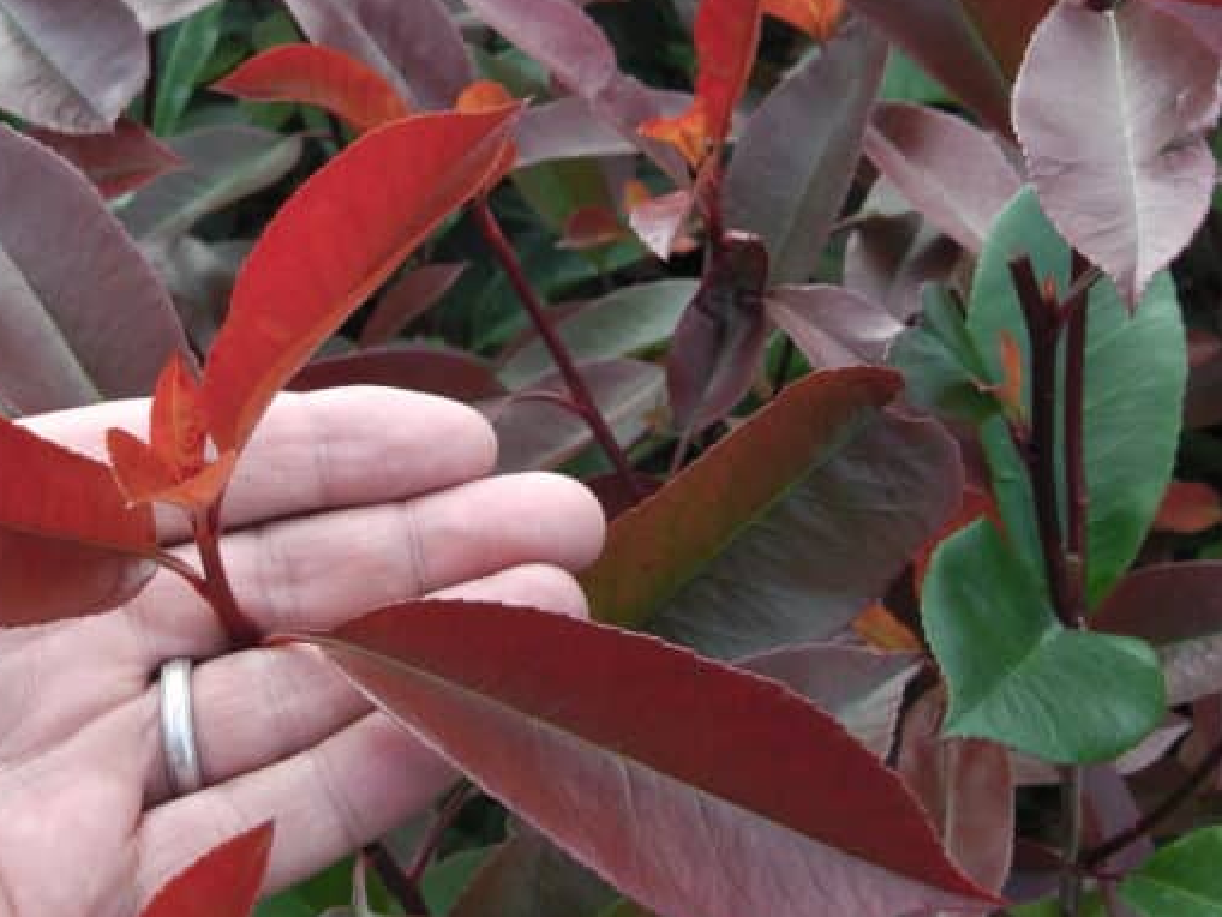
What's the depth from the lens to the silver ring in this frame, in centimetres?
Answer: 42.6 cm
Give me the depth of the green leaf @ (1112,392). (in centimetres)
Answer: 42.9 cm
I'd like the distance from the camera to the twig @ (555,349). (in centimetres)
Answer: 44.0 cm
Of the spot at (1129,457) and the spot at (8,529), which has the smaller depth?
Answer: the spot at (8,529)
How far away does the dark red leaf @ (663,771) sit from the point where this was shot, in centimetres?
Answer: 34.7 cm
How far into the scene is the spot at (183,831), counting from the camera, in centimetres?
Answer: 42.1 cm
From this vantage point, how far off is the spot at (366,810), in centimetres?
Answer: 40.6 cm
